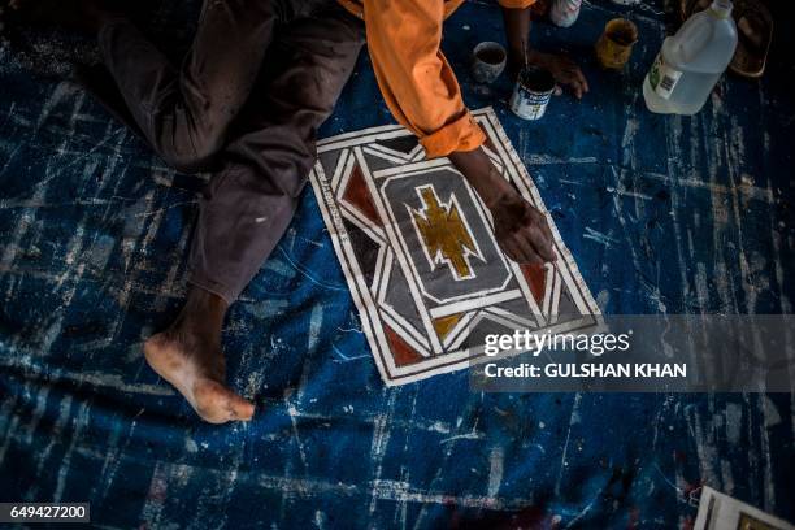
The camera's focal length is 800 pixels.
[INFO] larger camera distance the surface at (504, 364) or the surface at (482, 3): The surface at (482, 3)
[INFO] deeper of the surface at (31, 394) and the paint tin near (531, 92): The paint tin near (531, 92)
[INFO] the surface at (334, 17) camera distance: 1.4 m
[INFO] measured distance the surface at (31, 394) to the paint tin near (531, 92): 1.0 m
